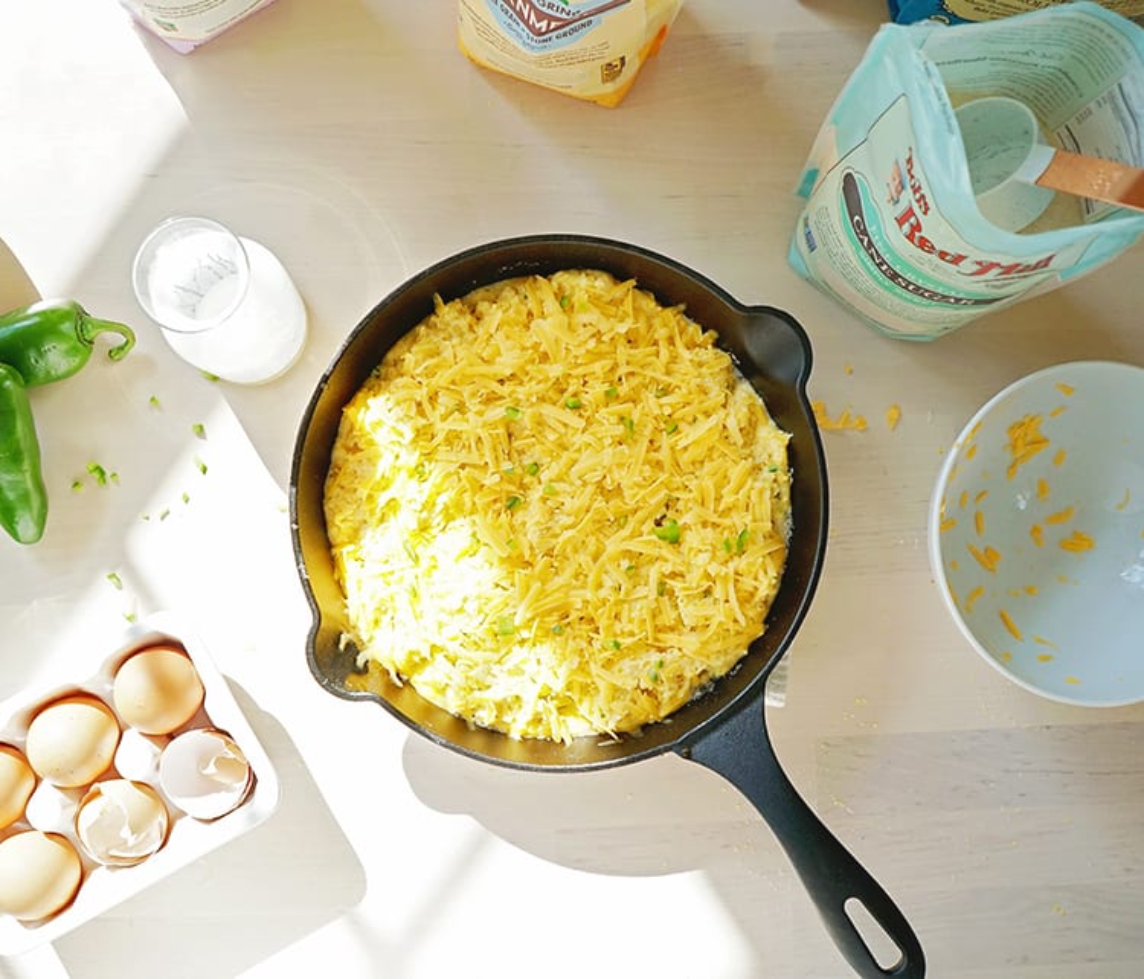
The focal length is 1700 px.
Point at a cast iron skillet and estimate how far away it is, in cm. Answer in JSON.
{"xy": [729, 699], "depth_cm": 80.0}
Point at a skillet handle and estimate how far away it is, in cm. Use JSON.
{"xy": [809, 844], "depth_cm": 75.8}
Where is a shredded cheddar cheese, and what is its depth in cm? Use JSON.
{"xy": [559, 510], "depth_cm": 81.4}
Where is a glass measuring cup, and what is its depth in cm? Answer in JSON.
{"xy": [220, 299], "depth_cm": 85.4}
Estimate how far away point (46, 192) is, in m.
0.89
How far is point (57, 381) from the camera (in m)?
0.87
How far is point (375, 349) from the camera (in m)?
0.83
